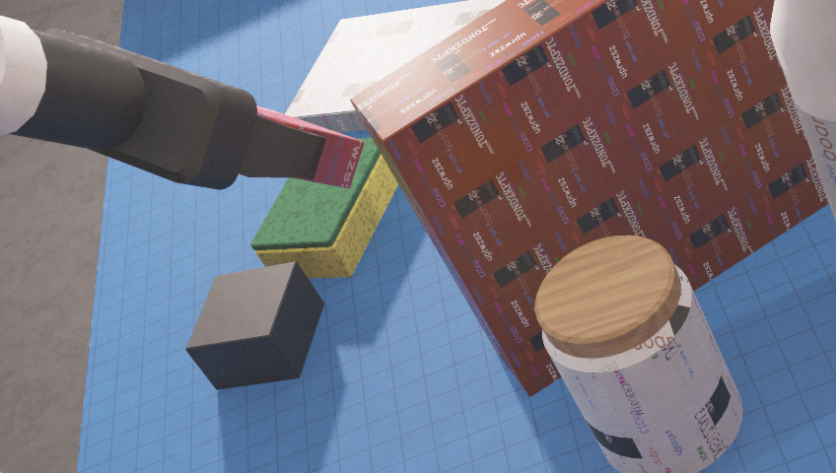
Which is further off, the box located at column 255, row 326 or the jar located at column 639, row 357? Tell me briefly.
Farther: the box

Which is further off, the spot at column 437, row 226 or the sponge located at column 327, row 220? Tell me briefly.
Farther: the sponge located at column 327, row 220

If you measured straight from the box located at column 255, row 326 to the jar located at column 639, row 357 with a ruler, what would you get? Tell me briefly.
About 31.7 cm apart.

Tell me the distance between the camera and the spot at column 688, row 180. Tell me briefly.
84.6 cm from the camera.

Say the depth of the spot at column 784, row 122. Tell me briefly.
That's 85.1 cm.

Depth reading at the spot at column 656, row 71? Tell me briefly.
The spot at column 656, row 71 sits about 80.2 cm away.

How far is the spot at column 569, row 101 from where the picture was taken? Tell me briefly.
It's 79.1 cm away.

